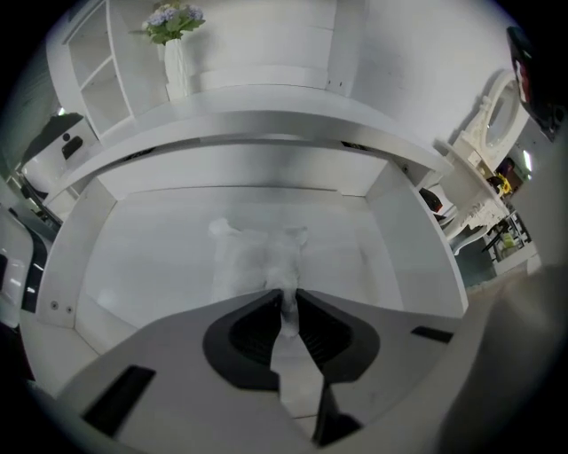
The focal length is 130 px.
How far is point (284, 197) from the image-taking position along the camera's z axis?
0.184m

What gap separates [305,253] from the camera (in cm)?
14.5

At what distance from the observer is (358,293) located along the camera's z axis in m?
0.127

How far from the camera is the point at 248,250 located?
12.8 centimetres

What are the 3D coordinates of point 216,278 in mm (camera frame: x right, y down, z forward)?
(-66, 51, 117)

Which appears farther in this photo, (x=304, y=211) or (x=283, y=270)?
(x=304, y=211)

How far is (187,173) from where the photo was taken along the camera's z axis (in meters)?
0.162

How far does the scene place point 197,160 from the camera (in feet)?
0.491

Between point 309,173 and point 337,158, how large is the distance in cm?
4.4

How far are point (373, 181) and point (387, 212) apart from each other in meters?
0.059

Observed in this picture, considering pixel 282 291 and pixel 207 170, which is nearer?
pixel 282 291

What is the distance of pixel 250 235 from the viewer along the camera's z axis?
5.42 inches

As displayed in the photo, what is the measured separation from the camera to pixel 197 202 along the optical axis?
16.6 cm

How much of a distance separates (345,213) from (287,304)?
0.142m

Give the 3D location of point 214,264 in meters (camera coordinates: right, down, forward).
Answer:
(-0.074, 0.040, 0.127)

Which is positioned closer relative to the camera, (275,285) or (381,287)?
(275,285)

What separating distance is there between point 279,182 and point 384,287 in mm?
206
